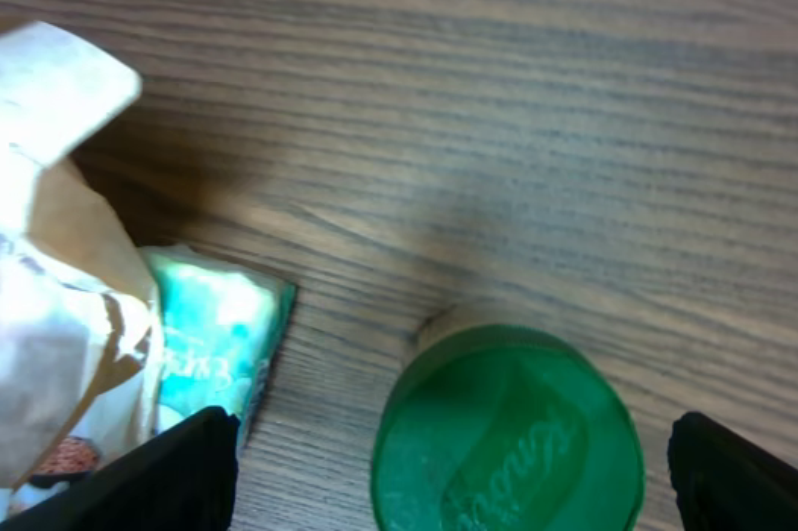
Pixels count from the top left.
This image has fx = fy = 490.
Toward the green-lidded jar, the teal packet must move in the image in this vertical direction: down.
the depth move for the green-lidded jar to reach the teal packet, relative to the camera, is farther
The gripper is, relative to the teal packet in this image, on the right.
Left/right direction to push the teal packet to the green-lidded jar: right.
